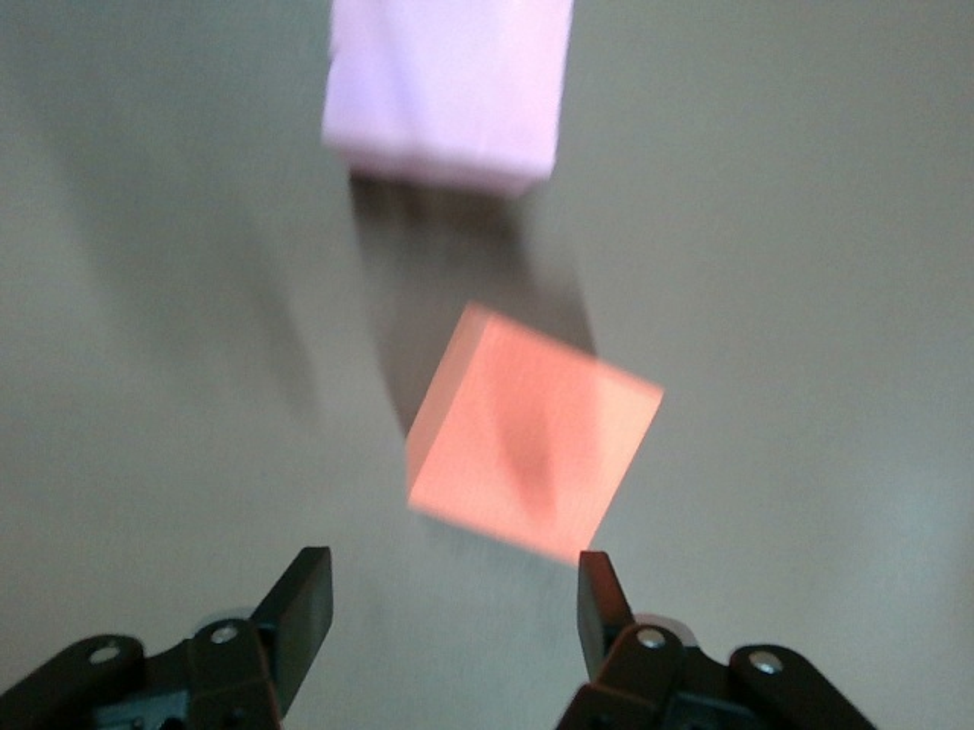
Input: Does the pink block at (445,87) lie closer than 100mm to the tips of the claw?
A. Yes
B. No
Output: B
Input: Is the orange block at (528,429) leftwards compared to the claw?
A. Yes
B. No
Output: B
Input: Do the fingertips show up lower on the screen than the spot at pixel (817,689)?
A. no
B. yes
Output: A
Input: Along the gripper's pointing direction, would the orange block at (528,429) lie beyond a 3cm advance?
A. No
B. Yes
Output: A
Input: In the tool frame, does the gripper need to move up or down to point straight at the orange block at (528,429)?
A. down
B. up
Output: B
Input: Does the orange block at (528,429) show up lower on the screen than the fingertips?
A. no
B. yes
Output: A
